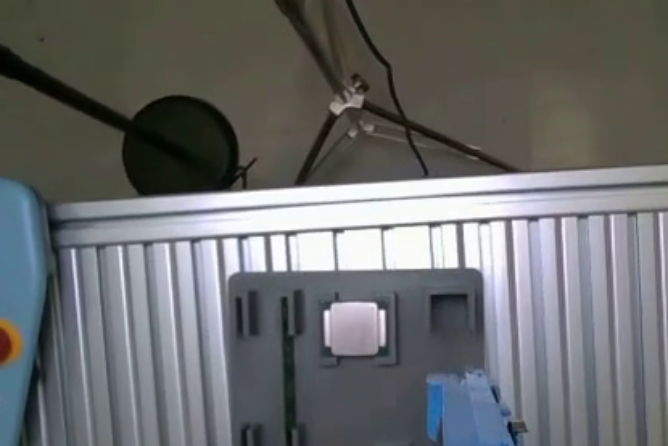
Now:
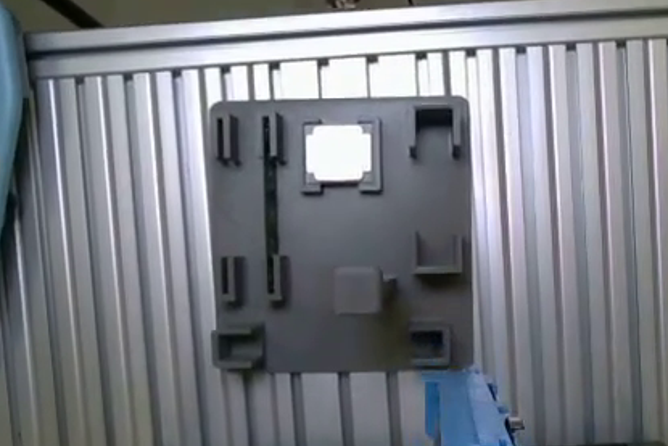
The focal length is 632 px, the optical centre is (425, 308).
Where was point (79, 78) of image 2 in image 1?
[101, 247]
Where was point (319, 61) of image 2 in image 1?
[334, 232]
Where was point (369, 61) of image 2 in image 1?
[384, 231]
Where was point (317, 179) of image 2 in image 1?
[335, 353]
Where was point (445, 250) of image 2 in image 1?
hidden
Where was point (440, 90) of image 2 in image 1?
[454, 262]
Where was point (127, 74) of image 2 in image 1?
[148, 244]
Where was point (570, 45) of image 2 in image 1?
[582, 217]
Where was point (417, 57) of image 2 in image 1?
[431, 227]
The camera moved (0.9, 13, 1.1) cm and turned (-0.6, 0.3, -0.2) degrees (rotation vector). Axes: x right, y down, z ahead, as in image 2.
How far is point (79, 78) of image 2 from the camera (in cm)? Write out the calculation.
Same point in image 1: (101, 247)
Lens distortion: small
Corrected for the turn = (101, 247) rotated by (0.6, -0.3, 0.2) degrees = (97, 239)
Disparity in y = 239 - 78 = 161 px
Pixels from centre = 239 - 308 = -69 px
Depth = (focal length * move down - pixels from centre * move ahead) / disparity = (632 * 13 - (-69) * 1.1) / 161 = (8216 - (-75.9)) / 161 = 8291.9 / 161 = 51.5 cm
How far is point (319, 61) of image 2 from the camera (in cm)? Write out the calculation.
Same point in image 1: (334, 232)
Lens distortion: small
Corrected for the turn = (334, 232) rotated by (0.6, -0.3, 0.2) degrees = (331, 225)
Disparity in y = 225 - 61 = 164 px
Pixels from centre = 225 - 308 = -83 px
Depth = (focal length * move down - pixels from centre * move ahead) / disparity = (632 * 13 - (-83) * 1.1) / 164 = (8216 - (-91.3)) / 164 = 8307.3 / 164 = 50.7 cm
